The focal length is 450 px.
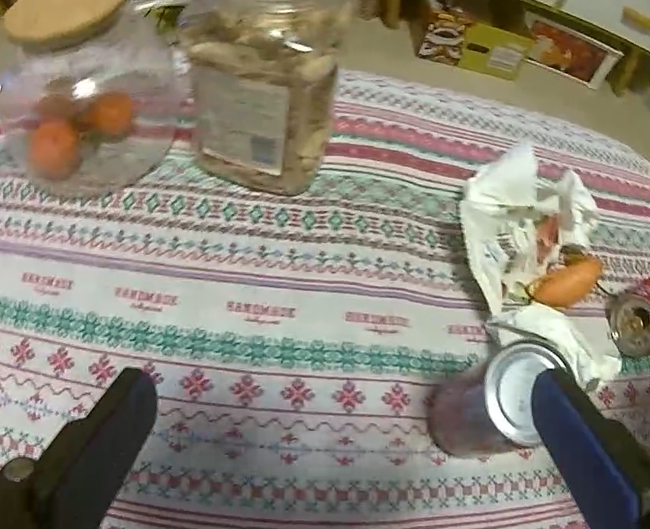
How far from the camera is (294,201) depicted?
29.9 cm

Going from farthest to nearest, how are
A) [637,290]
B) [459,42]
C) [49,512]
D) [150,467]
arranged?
[459,42] > [637,290] > [150,467] > [49,512]

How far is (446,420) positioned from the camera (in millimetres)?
217

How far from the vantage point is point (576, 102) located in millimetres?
994

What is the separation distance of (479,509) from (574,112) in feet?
3.501

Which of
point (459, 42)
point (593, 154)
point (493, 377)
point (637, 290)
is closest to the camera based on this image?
point (493, 377)

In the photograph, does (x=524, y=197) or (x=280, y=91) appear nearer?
(x=280, y=91)

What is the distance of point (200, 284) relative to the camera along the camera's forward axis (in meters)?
0.259

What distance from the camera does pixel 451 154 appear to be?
347mm

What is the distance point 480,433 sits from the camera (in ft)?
0.600

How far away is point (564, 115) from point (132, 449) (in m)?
1.152

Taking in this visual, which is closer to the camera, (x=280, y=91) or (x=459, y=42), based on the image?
(x=280, y=91)

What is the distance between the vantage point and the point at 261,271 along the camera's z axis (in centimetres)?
27.0

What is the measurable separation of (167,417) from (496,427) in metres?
0.164

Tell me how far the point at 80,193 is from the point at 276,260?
144 mm

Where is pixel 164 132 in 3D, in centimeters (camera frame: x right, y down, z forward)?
(-11.1, -9.0, 28.4)

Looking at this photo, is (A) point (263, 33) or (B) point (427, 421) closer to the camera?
(A) point (263, 33)

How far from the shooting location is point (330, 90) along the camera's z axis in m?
0.260

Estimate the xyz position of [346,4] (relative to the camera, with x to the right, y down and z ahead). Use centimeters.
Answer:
(1.1, -15.0, 22.7)

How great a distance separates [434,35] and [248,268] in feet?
2.781

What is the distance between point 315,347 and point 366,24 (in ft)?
3.165

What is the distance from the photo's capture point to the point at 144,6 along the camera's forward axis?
0.230 meters

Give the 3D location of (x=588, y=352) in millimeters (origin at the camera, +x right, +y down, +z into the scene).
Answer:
(165, 57, 241)
